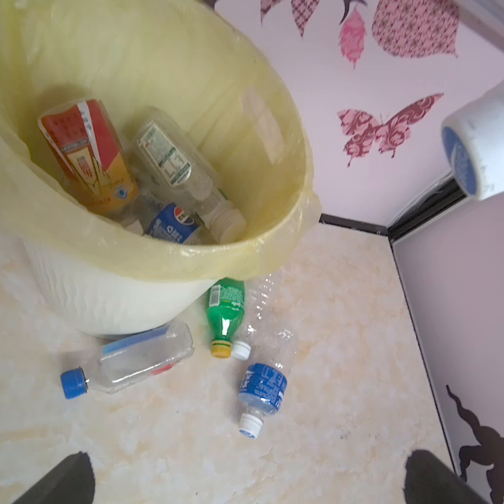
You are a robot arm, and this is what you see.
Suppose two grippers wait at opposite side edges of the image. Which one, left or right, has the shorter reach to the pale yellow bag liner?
left
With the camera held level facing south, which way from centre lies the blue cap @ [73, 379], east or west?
east
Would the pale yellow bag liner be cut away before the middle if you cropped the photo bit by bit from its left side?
yes
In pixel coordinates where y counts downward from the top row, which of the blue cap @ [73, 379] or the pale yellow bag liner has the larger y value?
the blue cap
